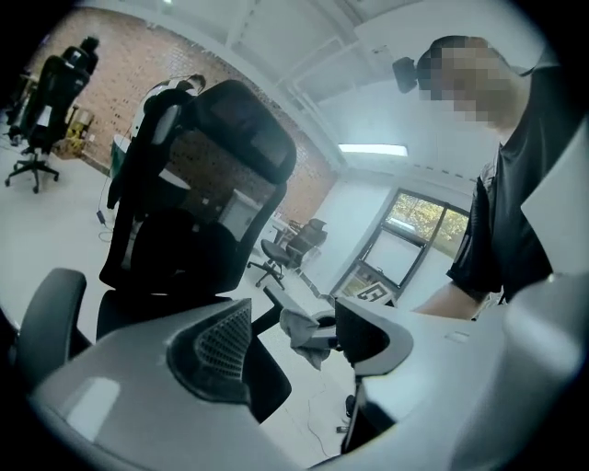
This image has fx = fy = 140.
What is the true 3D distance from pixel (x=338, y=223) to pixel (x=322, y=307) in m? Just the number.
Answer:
1.67
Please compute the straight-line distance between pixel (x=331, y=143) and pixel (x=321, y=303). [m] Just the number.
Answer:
3.30
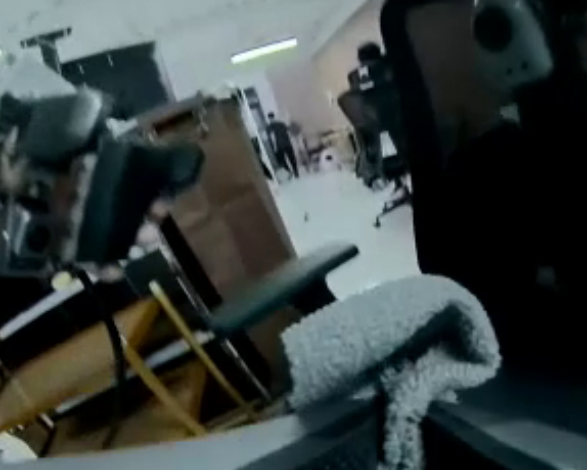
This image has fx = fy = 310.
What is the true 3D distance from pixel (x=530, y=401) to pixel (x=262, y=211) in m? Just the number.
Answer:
0.77
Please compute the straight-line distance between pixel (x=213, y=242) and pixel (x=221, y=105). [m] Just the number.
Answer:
0.36
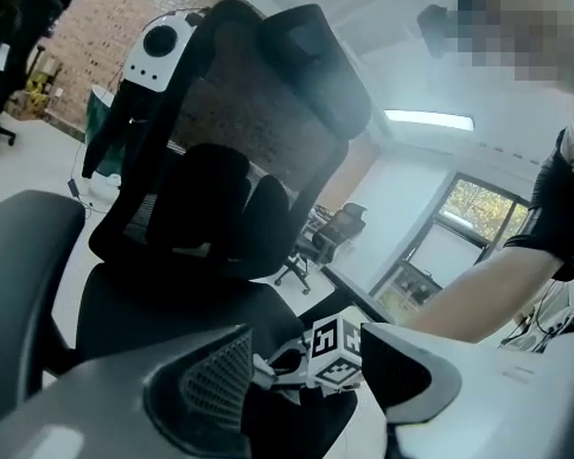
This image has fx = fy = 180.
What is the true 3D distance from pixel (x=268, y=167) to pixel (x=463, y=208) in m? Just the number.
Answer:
2.93
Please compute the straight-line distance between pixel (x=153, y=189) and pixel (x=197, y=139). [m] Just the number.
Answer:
0.12
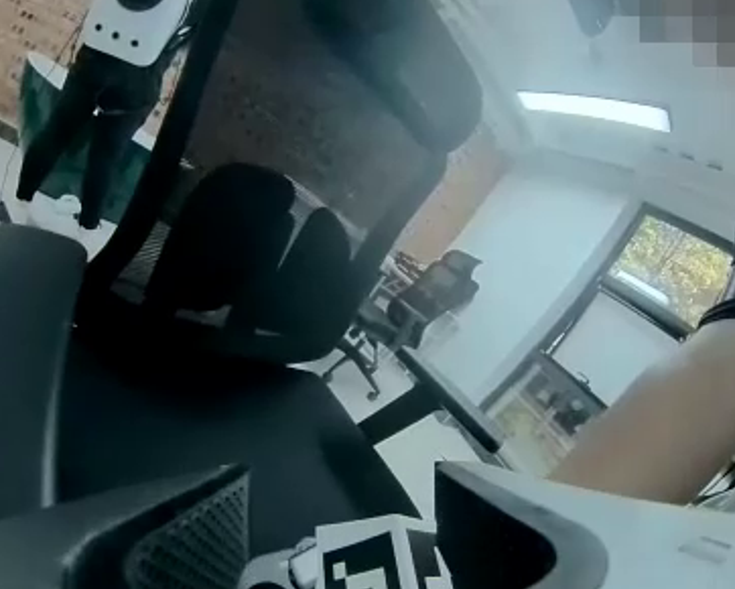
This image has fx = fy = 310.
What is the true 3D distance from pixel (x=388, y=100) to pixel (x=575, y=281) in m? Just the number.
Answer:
2.49
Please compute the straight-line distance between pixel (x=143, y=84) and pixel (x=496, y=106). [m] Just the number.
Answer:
3.02
